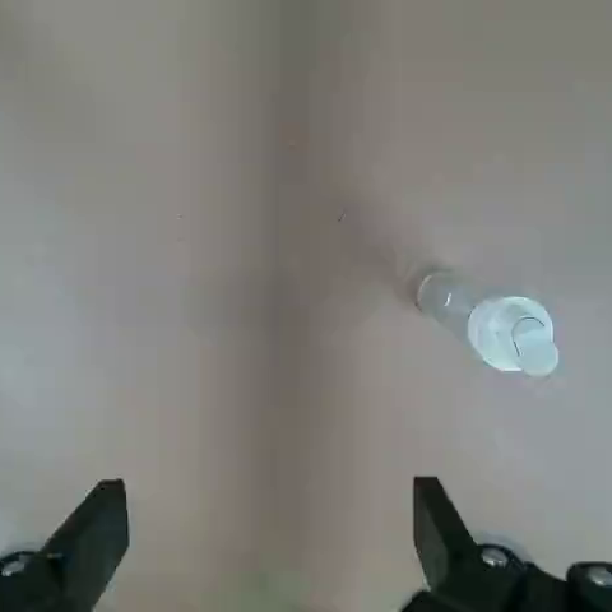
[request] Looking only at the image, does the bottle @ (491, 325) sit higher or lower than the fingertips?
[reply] The bottle @ (491, 325) is higher in the image.
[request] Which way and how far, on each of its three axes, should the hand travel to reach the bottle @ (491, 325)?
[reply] Your fingertips get to the bottle @ (491, 325) if you move the hand 16 cm to the right, 1 cm up and 24 cm forward.
